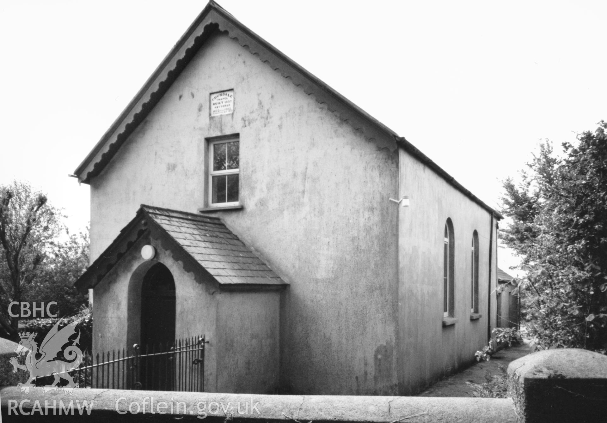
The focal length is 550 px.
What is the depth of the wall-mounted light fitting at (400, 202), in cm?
1041.4
